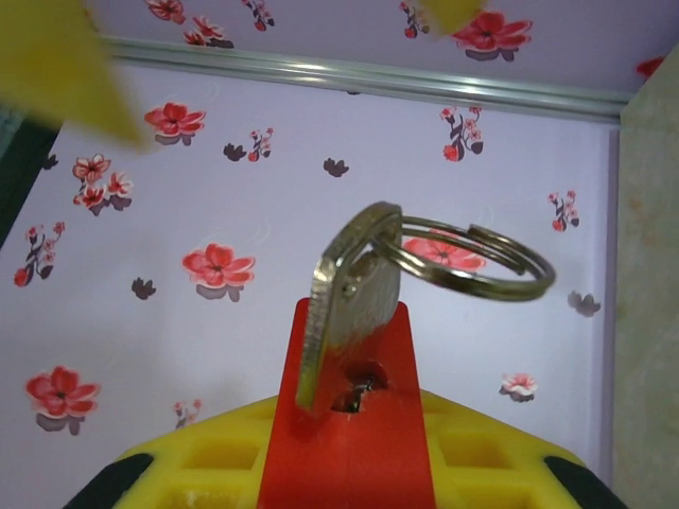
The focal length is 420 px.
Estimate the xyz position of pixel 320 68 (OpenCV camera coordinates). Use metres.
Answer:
(-0.032, -0.319, 0.714)

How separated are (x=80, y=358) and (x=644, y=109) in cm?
86.1

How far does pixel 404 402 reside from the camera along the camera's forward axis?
0.069 meters

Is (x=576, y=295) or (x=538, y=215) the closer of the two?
(x=576, y=295)

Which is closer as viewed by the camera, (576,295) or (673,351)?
(673,351)

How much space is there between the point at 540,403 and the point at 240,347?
409 millimetres

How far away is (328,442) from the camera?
0.216 feet

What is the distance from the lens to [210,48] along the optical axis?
0.747m

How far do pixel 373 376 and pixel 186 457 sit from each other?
0.108 feet

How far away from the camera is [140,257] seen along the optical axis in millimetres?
661

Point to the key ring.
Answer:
(468, 260)

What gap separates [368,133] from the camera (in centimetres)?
69.3

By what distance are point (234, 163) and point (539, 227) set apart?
491mm

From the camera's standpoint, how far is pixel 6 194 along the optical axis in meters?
0.714

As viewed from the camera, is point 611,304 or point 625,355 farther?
point 611,304

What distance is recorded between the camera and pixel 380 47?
657 millimetres

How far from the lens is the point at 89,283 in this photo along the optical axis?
65.4 cm

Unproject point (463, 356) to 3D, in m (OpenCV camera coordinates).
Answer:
(0.166, 0.138, 0.559)

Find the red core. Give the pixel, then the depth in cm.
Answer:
[350,456], 6.2 cm
